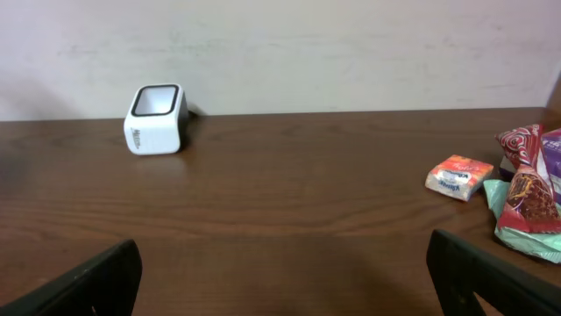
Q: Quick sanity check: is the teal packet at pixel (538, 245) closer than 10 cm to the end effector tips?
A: nope
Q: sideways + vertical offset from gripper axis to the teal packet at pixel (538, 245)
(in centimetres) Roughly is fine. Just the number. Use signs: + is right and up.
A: (25, -12)
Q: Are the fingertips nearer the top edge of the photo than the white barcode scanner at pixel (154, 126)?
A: nope
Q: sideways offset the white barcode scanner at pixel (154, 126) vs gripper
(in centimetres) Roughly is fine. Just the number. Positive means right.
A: -20
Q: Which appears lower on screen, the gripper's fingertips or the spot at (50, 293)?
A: the spot at (50, 293)
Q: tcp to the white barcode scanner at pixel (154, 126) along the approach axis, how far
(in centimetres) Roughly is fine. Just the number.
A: 36
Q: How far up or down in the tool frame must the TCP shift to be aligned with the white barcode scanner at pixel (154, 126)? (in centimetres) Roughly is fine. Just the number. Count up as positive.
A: -7
